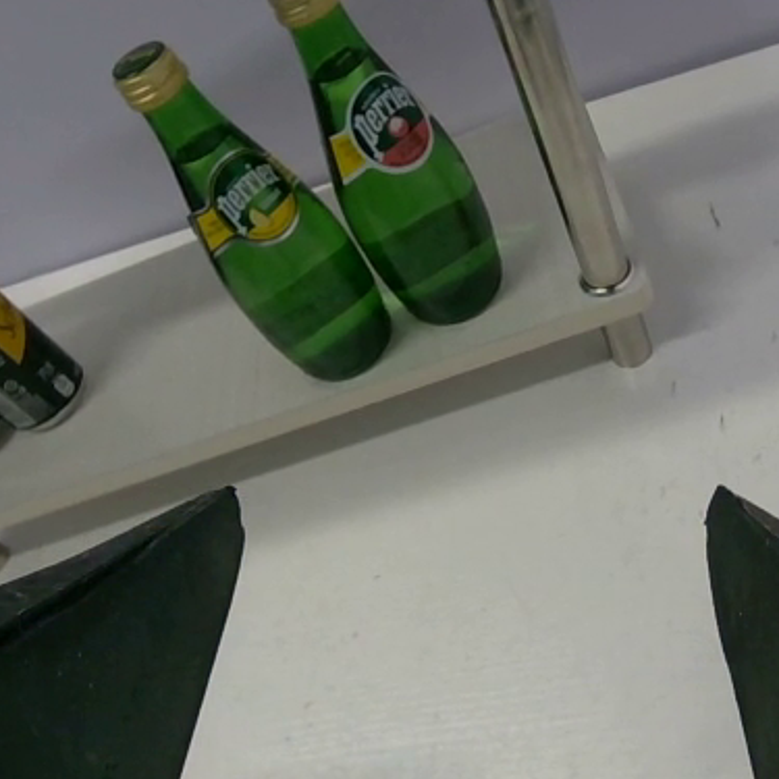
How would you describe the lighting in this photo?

Dim and soft

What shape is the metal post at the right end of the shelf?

It is a long, straight cylinder.

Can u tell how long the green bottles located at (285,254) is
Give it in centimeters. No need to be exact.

around 19 centimeters

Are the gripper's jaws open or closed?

Open, with a wide gap

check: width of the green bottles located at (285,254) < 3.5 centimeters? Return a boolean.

false

